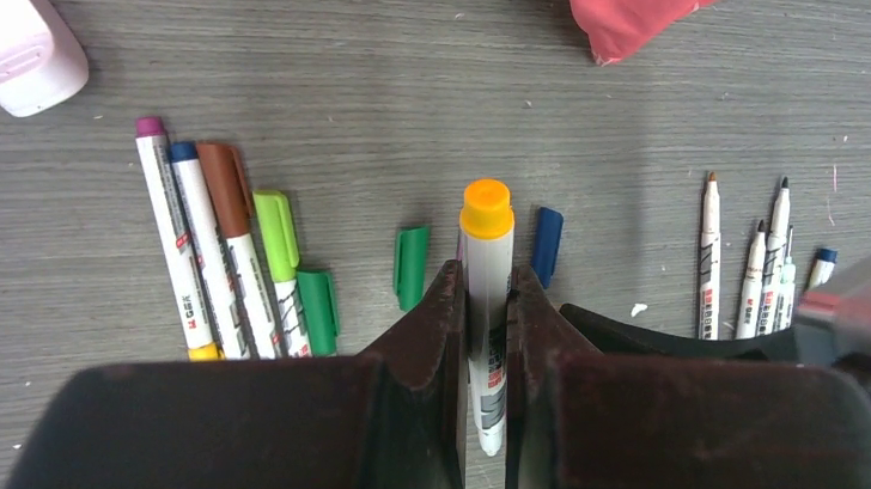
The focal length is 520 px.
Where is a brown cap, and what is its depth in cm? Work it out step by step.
Location: (215, 153)
Opposite edges: (215, 144), (241, 236)
Size in the image = √((241 − 215)² + (236 − 144)²) = 96 px
Real size ≈ 4.0 cm
Distance from the camera = focal length × real size ÷ size in the image = 520 × 4.0 ÷ 96 = 21.7 cm
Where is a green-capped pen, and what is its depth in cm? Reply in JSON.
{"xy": [269, 199], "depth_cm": 22.2}
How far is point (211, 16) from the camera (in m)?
0.22
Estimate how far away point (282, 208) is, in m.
0.22
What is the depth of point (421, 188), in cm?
25.0
